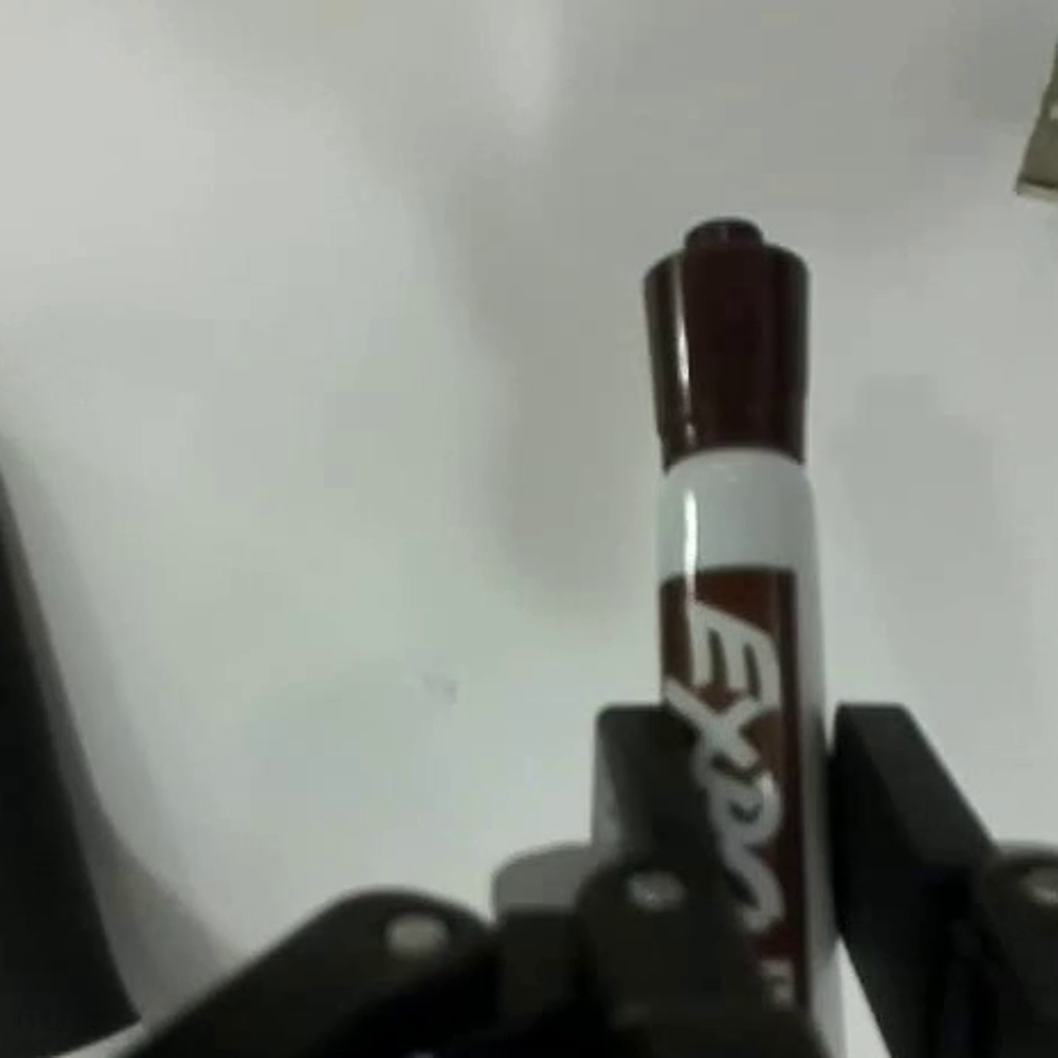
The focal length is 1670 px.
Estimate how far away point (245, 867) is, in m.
0.257
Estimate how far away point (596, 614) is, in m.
0.233
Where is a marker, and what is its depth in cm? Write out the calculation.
Position in the image: (733, 500)
Opposite edges: (658, 641), (818, 634)
Size in the image = sqrt((818 - 658)**2 + (641 - 634)**2) = 160 px
Real size ~ 1.6 cm
Distance = focal length * real size / size in the image = 1670 * 1.6 / 160 = 16.7 cm
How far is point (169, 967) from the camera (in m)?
0.264
